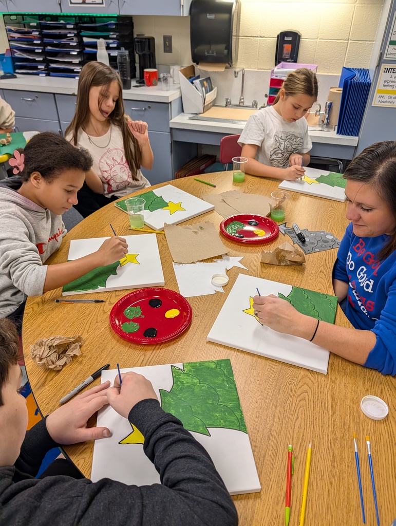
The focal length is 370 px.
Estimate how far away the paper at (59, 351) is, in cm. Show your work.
Opposite edges: (30, 353), (80, 352)
Actual size parallel to the image plane: about 12.5 cm
Apparent size = sqrt((80 - 30)^2 + (353 - 352)^2) = 50 px
Distance from the camera = focal length * actual size / apparent size = 370 * 12.5 / 50 = 92.5 cm
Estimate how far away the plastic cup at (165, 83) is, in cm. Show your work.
Opposite edges: (165, 73), (165, 91)
Actual size parallel to the image plane: about 12.5 cm
Apparent size = 91 - 73 = 18 px
Distance from the camera = focal length * actual size / apparent size = 370 * 12.5 / 18 = 256.9 cm
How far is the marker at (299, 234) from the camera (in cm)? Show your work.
Opposite edges: (293, 223), (304, 243)
Actual size parallel to the image plane: about 8.8 cm
Apparent size = sqrt((304 - 293)^2 + (243 - 223)^2) = 23 px
Distance from the camera = focal length * actual size / apparent size = 370 * 8.8 / 23 = 141.6 cm
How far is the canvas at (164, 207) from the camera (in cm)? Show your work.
Opposite edges: (115, 203), (214, 208)
Actual size parallel to the image plane: about 43.2 cm
Apparent size = sqrt((214 - 115)^2 + (208 - 203)^2) = 99 px
Distance from the camera = focal length * actual size / apparent size = 370 * 43.2 / 99 = 161.5 cm
